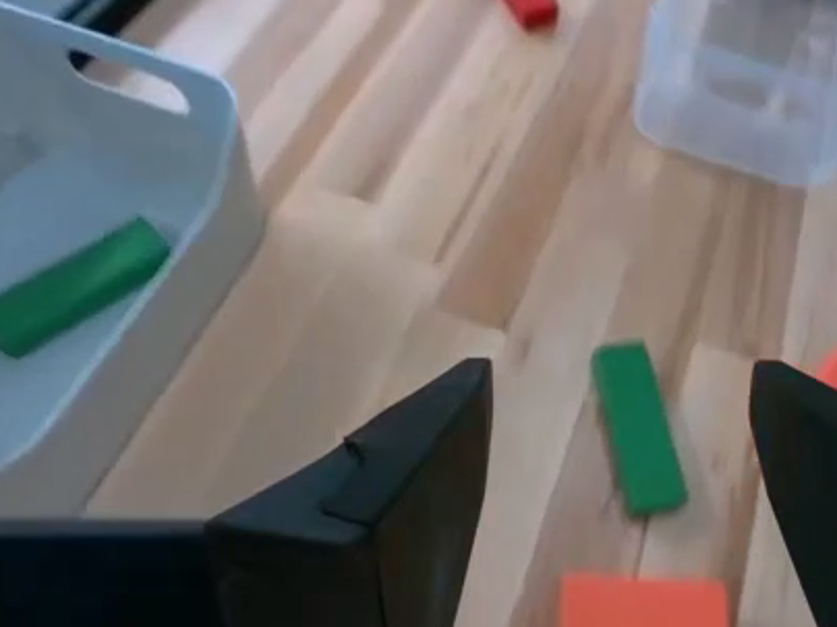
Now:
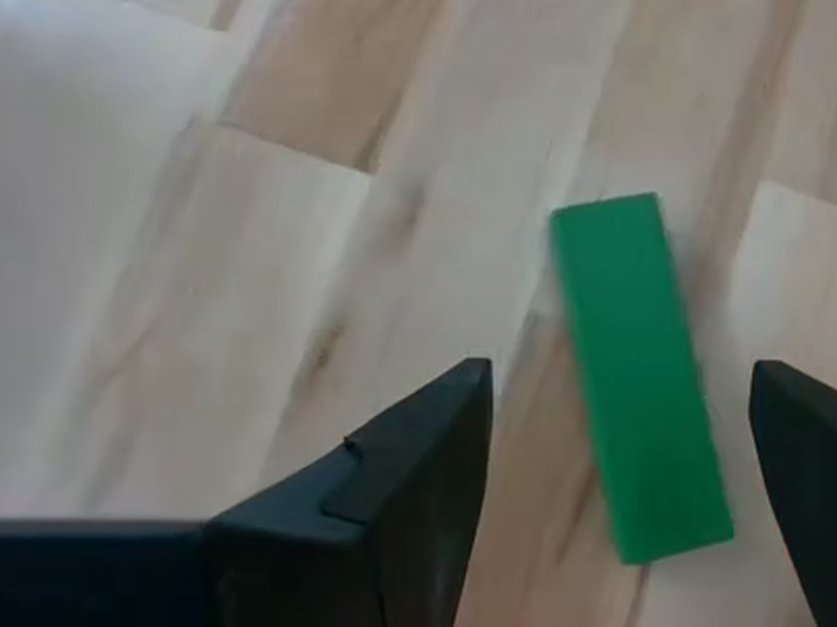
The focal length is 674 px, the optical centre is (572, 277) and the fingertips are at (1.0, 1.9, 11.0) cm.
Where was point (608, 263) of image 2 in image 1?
[622, 372]
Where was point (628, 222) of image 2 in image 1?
[632, 354]
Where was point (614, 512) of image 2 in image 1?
[626, 493]
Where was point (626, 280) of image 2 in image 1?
[632, 380]
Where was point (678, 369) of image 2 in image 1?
[659, 427]
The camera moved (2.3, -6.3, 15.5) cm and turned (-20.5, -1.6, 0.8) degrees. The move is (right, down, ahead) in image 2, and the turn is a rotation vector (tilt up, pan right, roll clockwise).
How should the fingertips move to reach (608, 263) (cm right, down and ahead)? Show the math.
Match in image 1: (622, 372)
Lens distortion: small
Without the rotation = (622, 372) rotated by (20.5, 1.6, -0.8) degrees = (642, 127)
Disparity in y = 127 - 263 = -136 px
Pixels from centre = 127 - 277 = -150 px
Depth = (focal length * move down - pixels from centre * move ahead) / disparity = (674 * (-6.3) - (-150) * 15.5) / (-136) = (-4246.2 - (-2325)) / (-136) = -1921.2 / (-136) = 14.1 cm
Right of the camera = (x - centre x) * depth / focal length = (608 - 572) * 14.1 / 674 = 0.8 cm
Down from the camera = (y - centre y) * depth / focal length = (263 - 277) * 14.1 / 674 = -0.3 cm
Offset = (right, down, depth) - fingertips = (0.8, -0.3, 14.1) - (1.0, 1.9, 11.0) = (-0.2, -2.2, 3.1) cm
Is that point where the fingertips would close? no
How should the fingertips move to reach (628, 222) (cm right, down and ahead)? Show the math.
Match in image 1: (632, 354)
Lens distortion: small
Without the rotation = (632, 354) rotated by (20.5, 1.6, -0.8) degrees = (652, 108)
Disparity in y = 108 - 222 = -114 px
Pixels from centre = 108 - 277 = -169 px
Depth = (focal length * move down - pixels from centre * move ahead) / disparity = (674 * (-6.3) - (-169) * 15.5) / (-114) = (-4246.2 - (-2619.5)) / (-114) = -1626.7 / (-114) = 14.3 cm
Right of the camera = (x - centre x) * depth / focal length = (628 - 572) * 14.3 / 674 = 1.2 cm
Down from the camera = (y - centre y) * depth / focal length = (222 - 277) * 14.3 / 674 = -1.2 cm
Offset = (right, down, depth) - fingertips = (1.2, -1.2, 14.3) - (1.0, 1.9, 11.0) = (0.2, -3.1, 3.3) cm
Is that point where the fingertips would close? no
